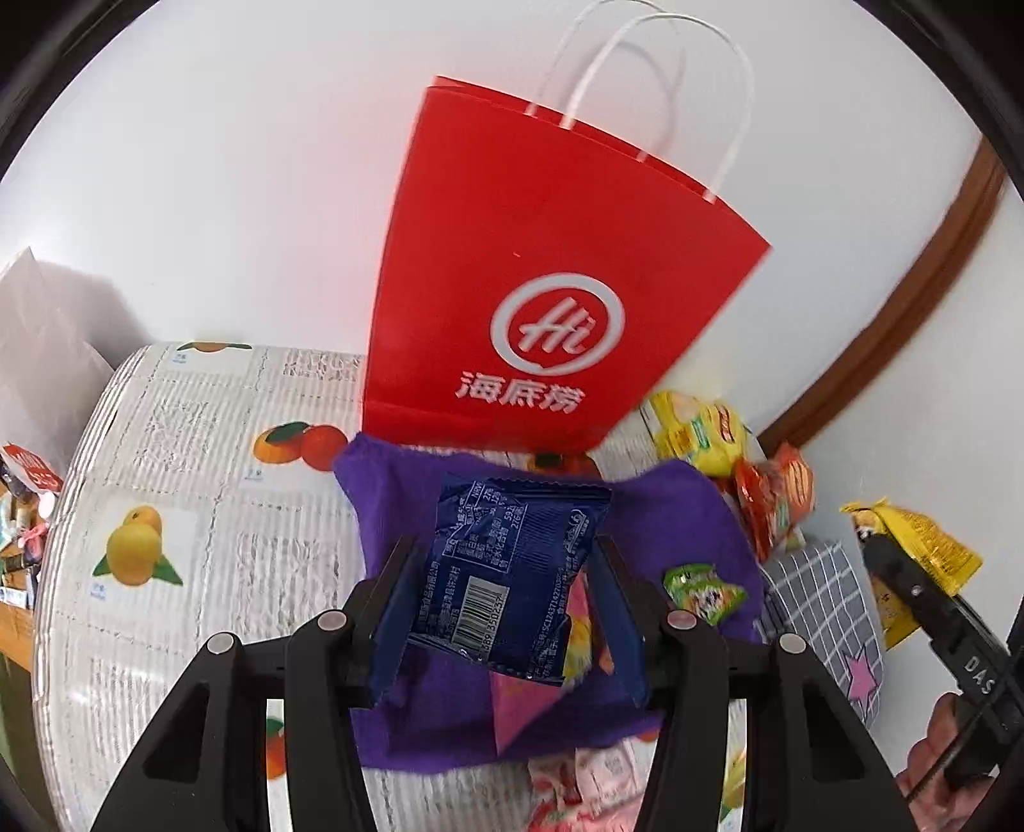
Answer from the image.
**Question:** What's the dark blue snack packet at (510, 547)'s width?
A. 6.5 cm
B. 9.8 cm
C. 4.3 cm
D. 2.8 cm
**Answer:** C

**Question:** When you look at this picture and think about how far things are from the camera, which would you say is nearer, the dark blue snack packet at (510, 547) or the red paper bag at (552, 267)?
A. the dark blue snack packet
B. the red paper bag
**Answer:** A

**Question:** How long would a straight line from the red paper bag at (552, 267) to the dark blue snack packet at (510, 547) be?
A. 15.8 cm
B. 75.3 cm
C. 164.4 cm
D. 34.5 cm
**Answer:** A

